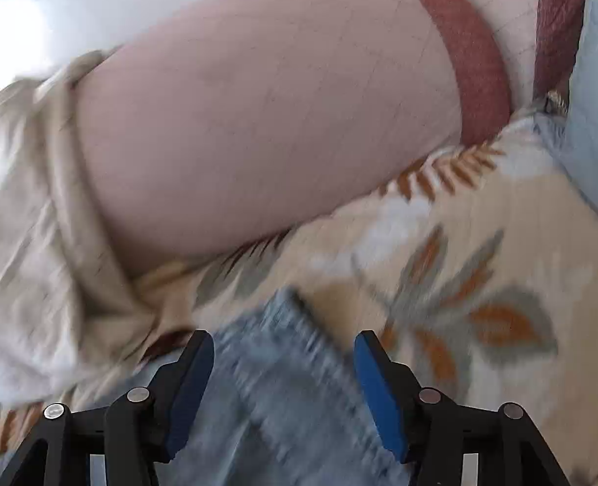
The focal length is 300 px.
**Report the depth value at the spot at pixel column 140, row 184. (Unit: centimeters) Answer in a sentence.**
The estimated depth of the spot at pixel column 140, row 184 from the camera is 20.7cm.

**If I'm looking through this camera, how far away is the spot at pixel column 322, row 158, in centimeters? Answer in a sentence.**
The spot at pixel column 322, row 158 sits 22.3cm from the camera.

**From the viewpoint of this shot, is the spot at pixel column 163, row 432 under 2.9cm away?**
no

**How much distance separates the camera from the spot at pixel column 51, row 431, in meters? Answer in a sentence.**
Relative to the camera, the spot at pixel column 51, row 431 sits at a depth of 0.044m.

